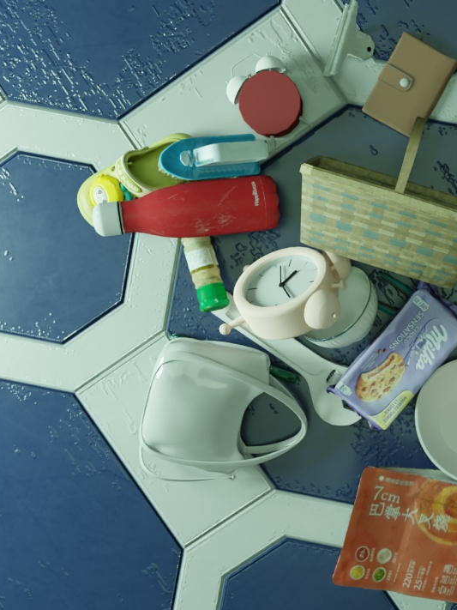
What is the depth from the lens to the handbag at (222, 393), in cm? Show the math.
Edge pixels: (139, 424), (307, 424)
Actual size parallel to the image plane ≈ 23.3 cm
Size in pixels = 307 - 139 = 168 px
Focal length ≈ 790 px
Depth = focal length * actual size / size in pixels = 790 * 23.3 / 168 = 109.6 cm
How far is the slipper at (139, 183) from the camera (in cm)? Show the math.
Edge pixels: (78, 190), (190, 135)
Actual size parallel to the image plane ≈ 16.8 cm
Size in pixels = sqrt((190 - 78)^2 + (190 - 135)^2) = 125 px
Depth = focal length * actual size / size in pixels = 790 * 16.8 / 125 = 106.2 cm
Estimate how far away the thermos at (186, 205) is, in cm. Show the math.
Edge pixels: (92, 219), (279, 202)
Actual size parallel to the image plane ≈ 24.7 cm
Size in pixels = sqrt((279 - 92)^2 + (219 - 202)^2) = 188 px
Depth = focal length * actual size / size in pixels = 790 * 24.7 / 188 = 103.8 cm
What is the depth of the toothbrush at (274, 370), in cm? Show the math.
Edge pixels: (168, 331), (299, 380)
Actual size parallel to the image plane ≈ 19.5 cm
Size in pixels = sqrt((299 - 168)^2 + (380 - 331)^2) = 140 px
Depth = focal length * actual size / size in pixels = 790 * 19.5 / 140 = 110.0 cm
